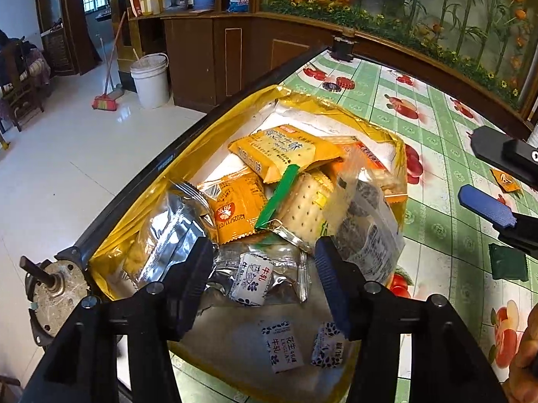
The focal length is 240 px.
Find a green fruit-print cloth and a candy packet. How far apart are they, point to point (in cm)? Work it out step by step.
Green fruit-print cloth: pixel (429, 113), depth: about 40.1 cm
Candy packet: pixel (254, 277), depth: about 15.1 cm
Difference across the image: about 41.7 cm
Depth difference = 40.1 - 15.1 = 25.0 cm
Total distance = sqrt(difference across the image^2 + depth difference^2) = sqrt(41.7^2 + 25.0^2) = 48.6 cm
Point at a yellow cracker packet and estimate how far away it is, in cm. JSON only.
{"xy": [286, 154], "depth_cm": 20.2}
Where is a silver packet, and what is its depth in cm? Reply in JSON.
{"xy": [171, 231], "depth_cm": 15.1}
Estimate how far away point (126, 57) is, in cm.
168.6
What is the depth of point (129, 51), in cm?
162.5
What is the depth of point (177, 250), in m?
0.142
